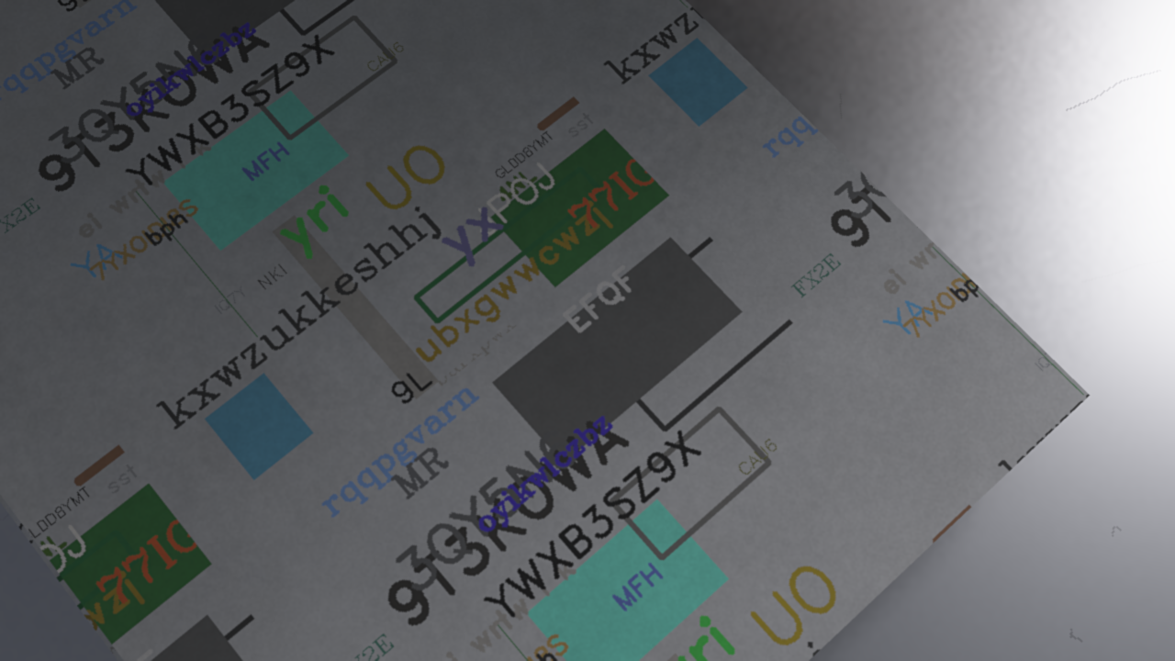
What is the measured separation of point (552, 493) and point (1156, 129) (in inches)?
6.57

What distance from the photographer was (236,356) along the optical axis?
0.253m

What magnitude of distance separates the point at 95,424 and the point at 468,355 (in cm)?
7.1

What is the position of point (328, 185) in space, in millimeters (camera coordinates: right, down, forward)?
(-52, -29, 264)

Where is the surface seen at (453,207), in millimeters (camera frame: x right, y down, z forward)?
(-27, -25, 263)

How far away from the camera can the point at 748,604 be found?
239mm

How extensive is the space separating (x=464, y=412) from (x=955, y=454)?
94 millimetres

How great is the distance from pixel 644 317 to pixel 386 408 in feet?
0.174

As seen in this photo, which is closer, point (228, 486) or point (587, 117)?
point (228, 486)

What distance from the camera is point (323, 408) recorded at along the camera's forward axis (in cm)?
25.0

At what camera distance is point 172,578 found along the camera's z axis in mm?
239

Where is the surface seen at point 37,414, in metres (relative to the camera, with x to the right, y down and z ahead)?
(-0.104, 0.016, 0.248)

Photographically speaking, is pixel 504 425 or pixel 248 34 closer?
pixel 504 425

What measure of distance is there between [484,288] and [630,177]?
0.038 meters

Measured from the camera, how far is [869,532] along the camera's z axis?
0.244 meters

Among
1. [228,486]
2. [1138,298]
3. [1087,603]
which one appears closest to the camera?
[228,486]

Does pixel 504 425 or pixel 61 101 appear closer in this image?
pixel 504 425

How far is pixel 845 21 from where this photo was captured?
1.013ft

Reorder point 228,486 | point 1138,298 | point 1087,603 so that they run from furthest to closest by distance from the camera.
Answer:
point 1138,298
point 1087,603
point 228,486

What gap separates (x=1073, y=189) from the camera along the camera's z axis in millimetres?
296

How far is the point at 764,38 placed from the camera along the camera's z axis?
0.307m

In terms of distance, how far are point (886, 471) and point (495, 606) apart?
77 millimetres

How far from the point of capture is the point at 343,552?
0.241 meters
